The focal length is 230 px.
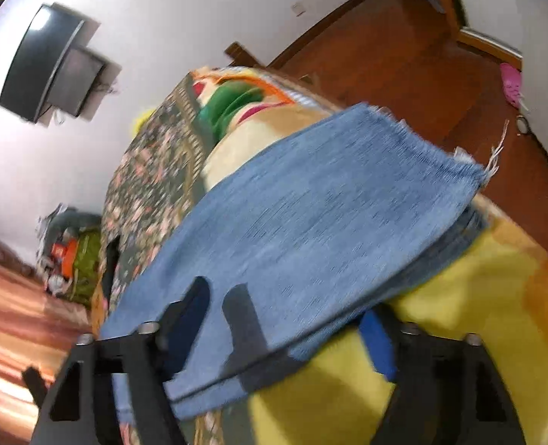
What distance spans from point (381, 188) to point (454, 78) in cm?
97.3

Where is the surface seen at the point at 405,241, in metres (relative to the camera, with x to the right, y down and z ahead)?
(0.055, 0.008, 0.087)

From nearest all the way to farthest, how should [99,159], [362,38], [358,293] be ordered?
1. [358,293]
2. [362,38]
3. [99,159]

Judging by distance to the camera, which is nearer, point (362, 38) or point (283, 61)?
point (362, 38)

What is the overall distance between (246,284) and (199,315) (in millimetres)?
47

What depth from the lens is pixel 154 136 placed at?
1.933ft

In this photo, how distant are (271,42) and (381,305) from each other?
171.5cm

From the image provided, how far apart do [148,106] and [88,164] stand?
0.623m

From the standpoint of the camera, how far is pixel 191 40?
3.462 ft

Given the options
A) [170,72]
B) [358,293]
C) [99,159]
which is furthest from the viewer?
[99,159]

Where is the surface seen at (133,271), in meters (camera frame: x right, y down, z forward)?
(-0.280, 0.097, 0.402)

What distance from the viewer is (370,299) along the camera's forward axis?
0.089 m

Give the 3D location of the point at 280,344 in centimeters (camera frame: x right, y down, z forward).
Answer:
(0.3, 5.6, 9.7)

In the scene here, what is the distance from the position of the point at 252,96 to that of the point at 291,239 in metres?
0.250

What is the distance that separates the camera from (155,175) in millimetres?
552

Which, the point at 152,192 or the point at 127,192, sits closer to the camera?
the point at 152,192

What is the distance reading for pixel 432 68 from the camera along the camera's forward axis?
652mm

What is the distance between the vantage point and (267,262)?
13.2cm

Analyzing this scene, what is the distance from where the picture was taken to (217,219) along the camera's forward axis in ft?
0.549

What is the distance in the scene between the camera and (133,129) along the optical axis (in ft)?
4.242

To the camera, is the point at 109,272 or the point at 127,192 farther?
the point at 127,192

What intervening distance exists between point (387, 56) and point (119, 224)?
1.357 m

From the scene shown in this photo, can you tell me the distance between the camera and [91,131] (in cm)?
113.5
